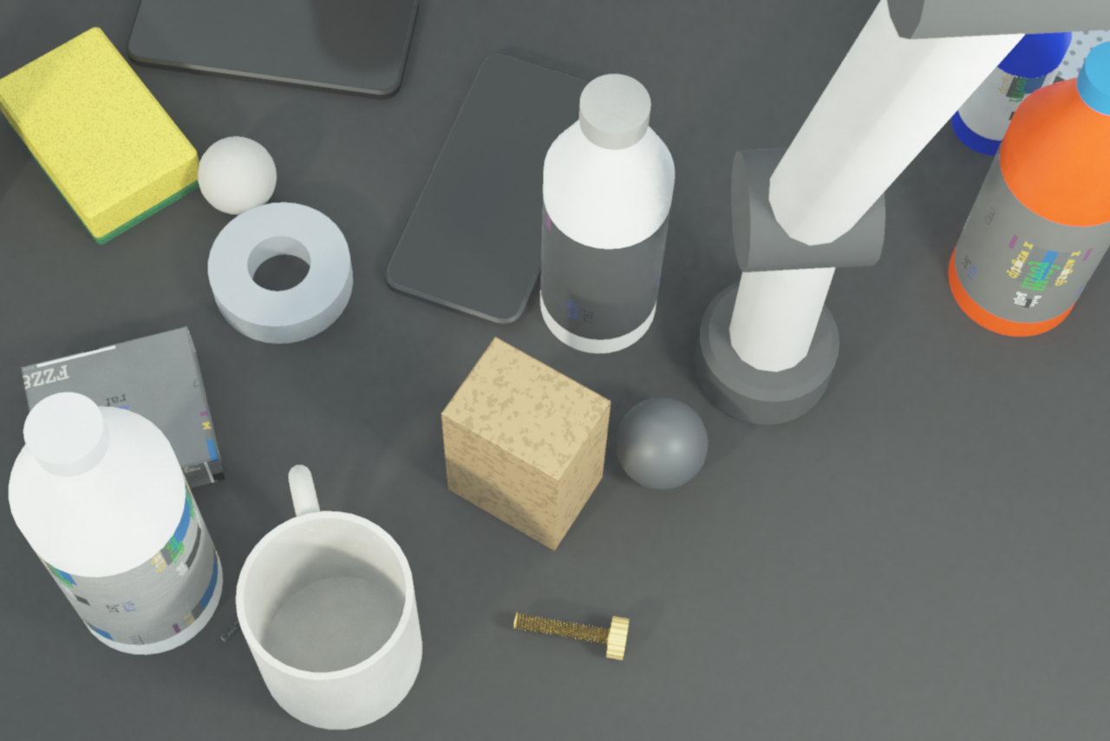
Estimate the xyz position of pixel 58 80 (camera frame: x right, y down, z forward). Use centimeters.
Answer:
(-25.9, -15.1, 94.7)

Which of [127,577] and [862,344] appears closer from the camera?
[127,577]

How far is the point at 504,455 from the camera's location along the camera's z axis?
803 millimetres

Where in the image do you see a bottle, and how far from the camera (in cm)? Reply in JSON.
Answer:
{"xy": [115, 524], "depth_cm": 72.5}

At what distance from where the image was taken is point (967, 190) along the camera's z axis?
96.4cm

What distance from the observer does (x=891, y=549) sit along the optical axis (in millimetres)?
876

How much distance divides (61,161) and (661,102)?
317 mm

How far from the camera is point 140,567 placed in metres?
0.753

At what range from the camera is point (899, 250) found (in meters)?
0.948

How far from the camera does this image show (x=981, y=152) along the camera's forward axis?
974 millimetres

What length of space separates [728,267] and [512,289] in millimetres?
113

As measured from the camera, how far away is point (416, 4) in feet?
3.284

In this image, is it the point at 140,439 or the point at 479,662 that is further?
the point at 479,662

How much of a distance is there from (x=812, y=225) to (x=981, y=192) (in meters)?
0.185

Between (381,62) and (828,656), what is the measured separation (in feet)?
1.297

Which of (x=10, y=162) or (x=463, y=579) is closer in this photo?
(x=463, y=579)

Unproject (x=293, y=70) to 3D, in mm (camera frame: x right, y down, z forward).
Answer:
(-141, -161, 979)

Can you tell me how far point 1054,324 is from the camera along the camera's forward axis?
0.926 meters
